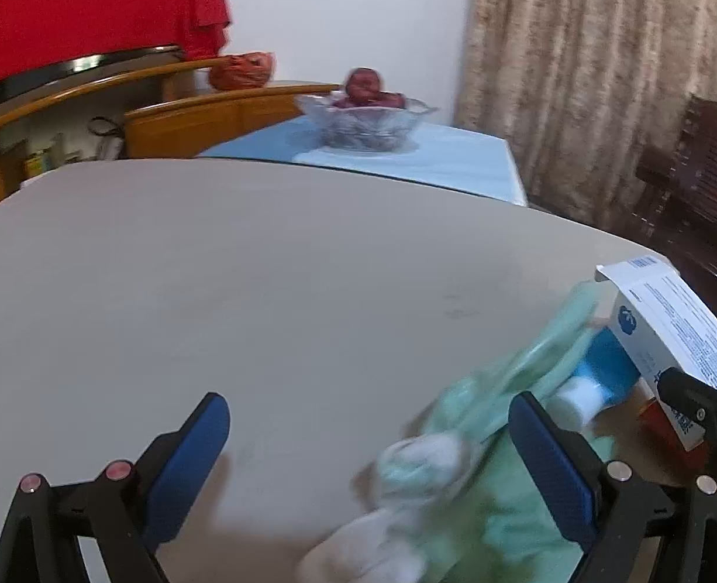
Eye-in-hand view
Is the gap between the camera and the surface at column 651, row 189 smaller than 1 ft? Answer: no
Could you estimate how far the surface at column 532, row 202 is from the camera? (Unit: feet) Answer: About 6.8 ft.
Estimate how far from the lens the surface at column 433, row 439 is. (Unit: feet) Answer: Somewhere near 0.4 ft.
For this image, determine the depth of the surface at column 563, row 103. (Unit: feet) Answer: 5.4 ft, roughly.
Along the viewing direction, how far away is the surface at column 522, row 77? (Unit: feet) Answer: The camera is 5.9 ft from the surface at column 522, row 77.
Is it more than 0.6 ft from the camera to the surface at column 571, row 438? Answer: no
